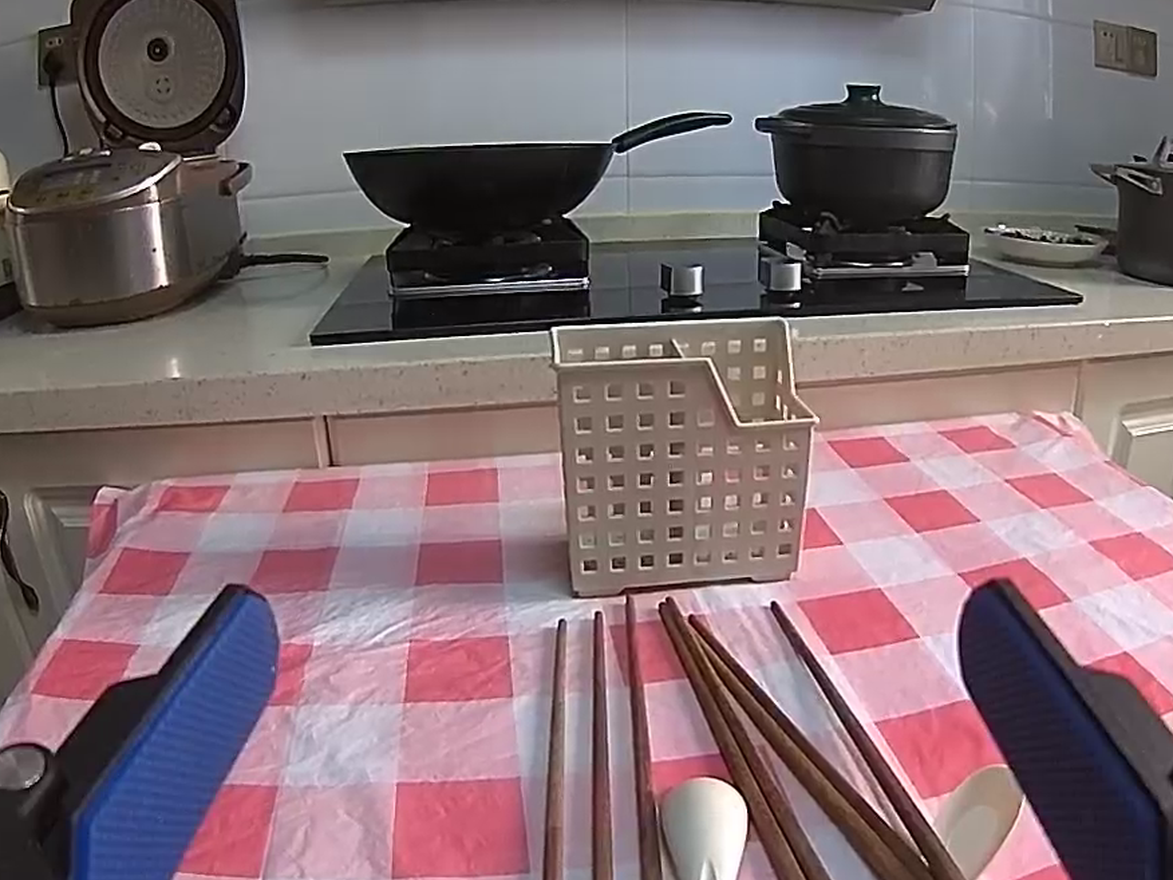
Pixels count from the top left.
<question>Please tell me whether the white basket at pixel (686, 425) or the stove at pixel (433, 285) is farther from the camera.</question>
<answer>stove</answer>
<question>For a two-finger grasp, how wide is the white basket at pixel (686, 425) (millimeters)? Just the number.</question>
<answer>141</answer>
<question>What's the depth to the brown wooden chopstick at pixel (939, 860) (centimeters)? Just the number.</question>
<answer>25.6</answer>
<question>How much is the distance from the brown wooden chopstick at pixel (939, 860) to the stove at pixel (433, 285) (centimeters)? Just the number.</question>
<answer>71.6</answer>
